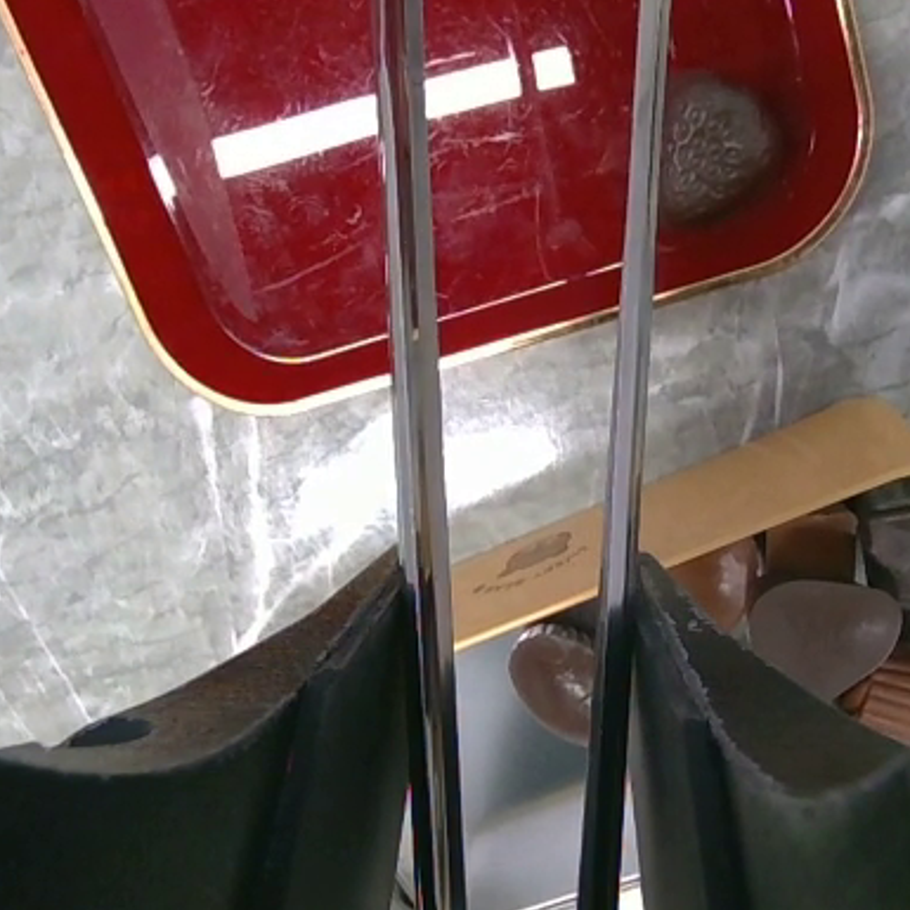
<question>Say whether the arm needs to shift left or right to align with the red tray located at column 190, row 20.</question>
<answer>left</answer>
<question>Along the gripper's forward direction, how far do the fingertips have left to the red tray in cm? Number only.</question>
<answer>12.7</answer>
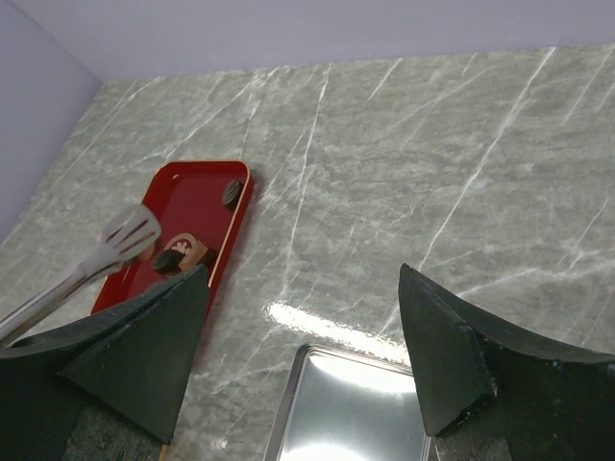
<question>Say whether the arm needs to shift left or right to align with the red tray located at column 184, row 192.</question>
<answer>left</answer>
<question>Along the gripper's forward direction, how far do the fingertips have left to the red tray in cm? Number only.</question>
<answer>26.9</answer>
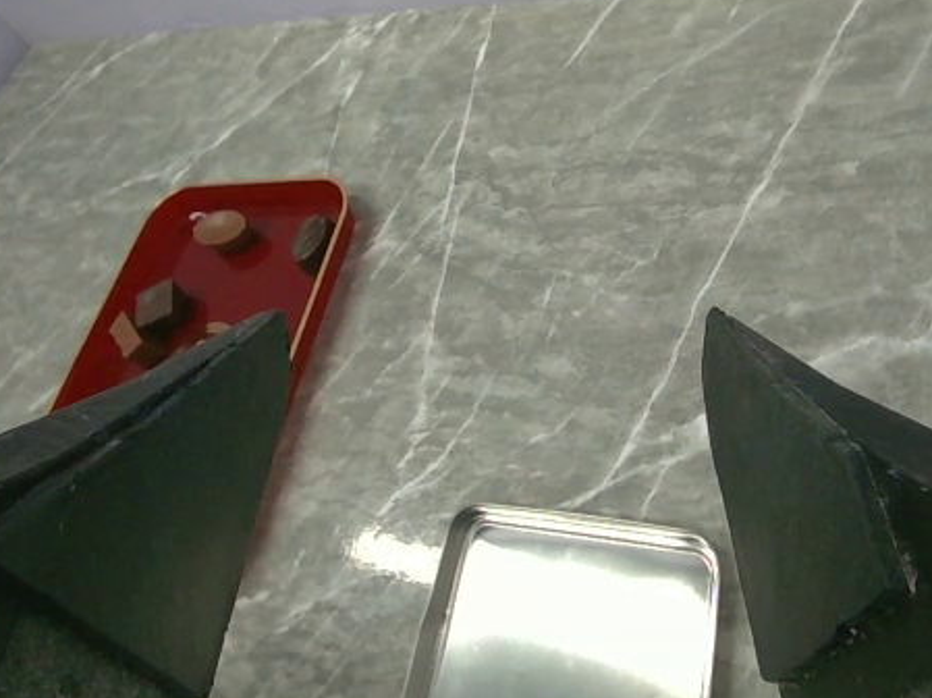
<question>Say whether the arm needs to shift left or right to align with the red tray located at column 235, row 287.</question>
<answer>left</answer>
<question>Along the gripper's forward direction, how far do the fingertips have left to the red tray in cm? Number only.</question>
<answer>21.6</answer>
